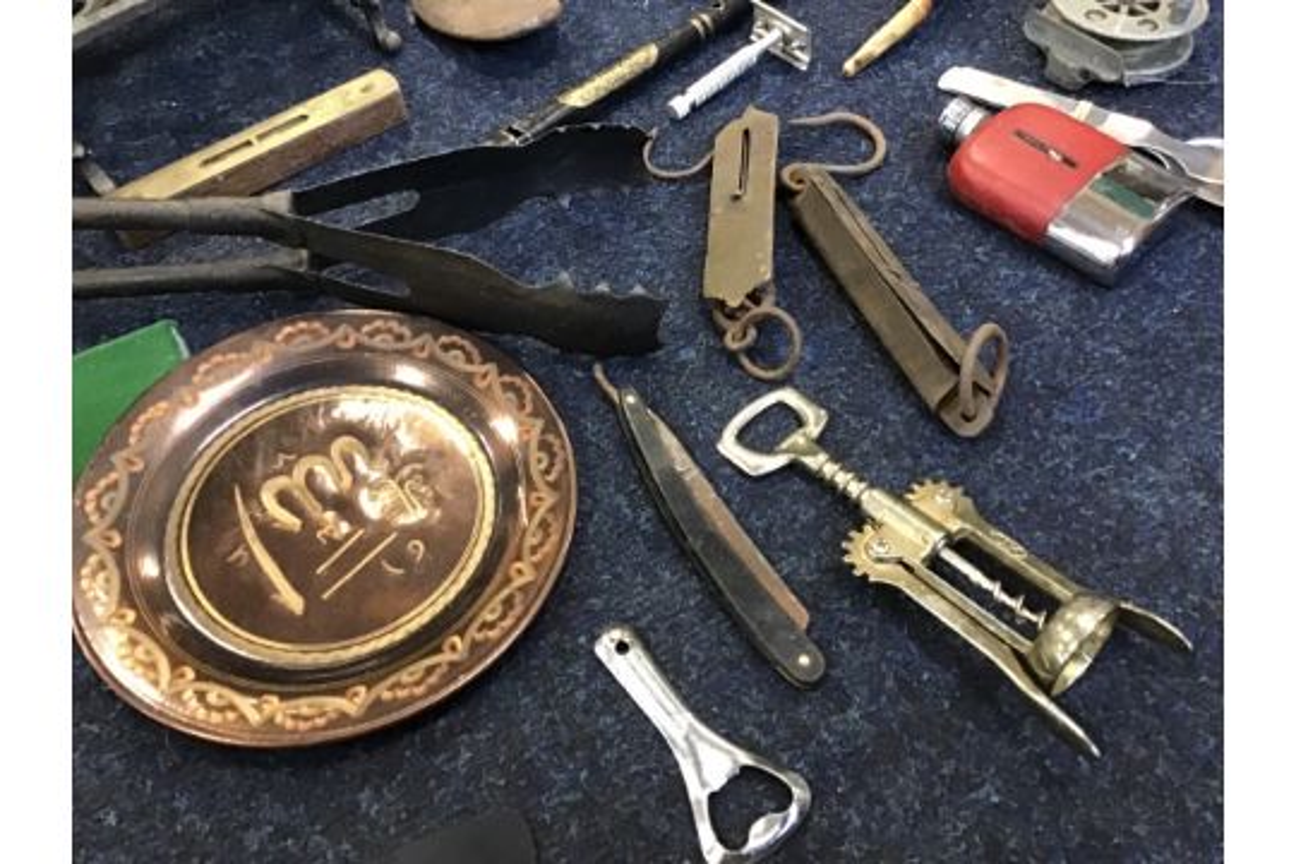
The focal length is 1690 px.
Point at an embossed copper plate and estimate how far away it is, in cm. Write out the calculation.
Position in the image: (318, 529)
Opposite edges: (78, 634), (562, 428)
Apparent span = sqrt((562 - 78)^2 + (634 - 428)^2) = 526 px
Real span ≈ 21.0 cm
Depth = focal length * real span / apparent span = 1690 * 21.0 / 526 = 67.5 cm
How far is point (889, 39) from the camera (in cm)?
83.3
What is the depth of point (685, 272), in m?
0.764
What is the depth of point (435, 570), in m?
0.663
